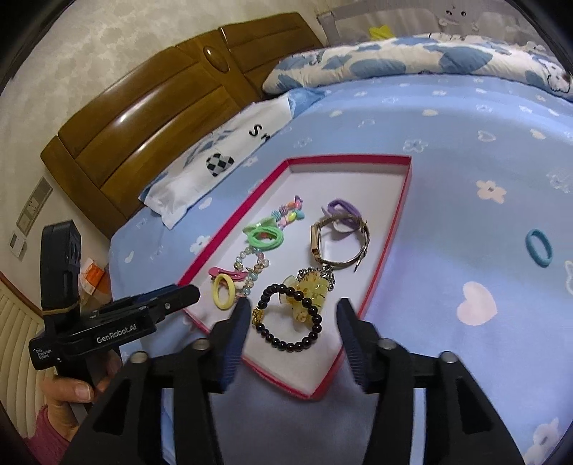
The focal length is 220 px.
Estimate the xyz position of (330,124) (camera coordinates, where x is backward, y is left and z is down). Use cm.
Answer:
(-45.9, -9.3, -28.4)

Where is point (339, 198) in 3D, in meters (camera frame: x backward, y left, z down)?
(-0.254, -0.057, -0.055)

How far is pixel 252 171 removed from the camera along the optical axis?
46.6cm

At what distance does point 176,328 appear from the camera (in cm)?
24.0

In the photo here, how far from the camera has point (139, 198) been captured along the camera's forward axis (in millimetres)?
688

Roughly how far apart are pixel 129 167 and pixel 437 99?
1.011 m

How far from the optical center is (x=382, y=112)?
1.309 feet

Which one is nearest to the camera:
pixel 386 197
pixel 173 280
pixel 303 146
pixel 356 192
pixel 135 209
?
pixel 386 197

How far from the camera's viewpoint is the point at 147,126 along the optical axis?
2.114 ft

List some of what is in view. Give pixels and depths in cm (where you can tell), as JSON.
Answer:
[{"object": "yellow hair tie", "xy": [216, 290]}, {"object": "wooden headboard", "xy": [150, 118], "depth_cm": 64.2}, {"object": "blue hair tie", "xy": [539, 249]}, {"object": "red tray", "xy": [340, 185], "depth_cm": 29.5}, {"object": "dark bead bracelet", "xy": [287, 345]}]

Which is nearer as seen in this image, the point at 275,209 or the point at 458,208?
the point at 458,208

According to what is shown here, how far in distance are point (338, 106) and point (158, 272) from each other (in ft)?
2.001

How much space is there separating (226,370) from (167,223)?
49.2 cm

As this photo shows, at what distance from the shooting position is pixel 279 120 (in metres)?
0.598

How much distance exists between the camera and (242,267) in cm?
26.3

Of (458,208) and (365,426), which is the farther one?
(458,208)

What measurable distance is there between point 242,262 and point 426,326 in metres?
0.216

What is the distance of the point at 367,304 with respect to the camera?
15.8 centimetres
